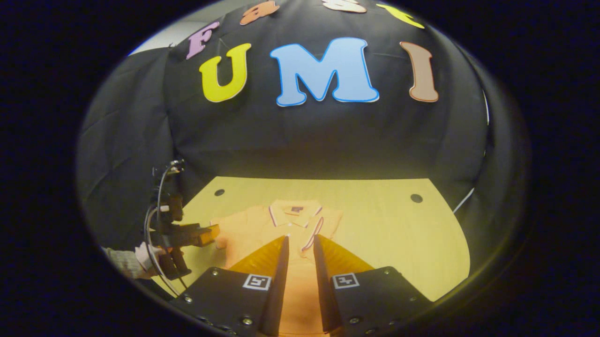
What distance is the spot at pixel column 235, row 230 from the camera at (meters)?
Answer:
0.41
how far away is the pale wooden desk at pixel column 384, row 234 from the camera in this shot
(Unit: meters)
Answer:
0.35
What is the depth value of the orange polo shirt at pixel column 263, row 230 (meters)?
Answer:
0.41
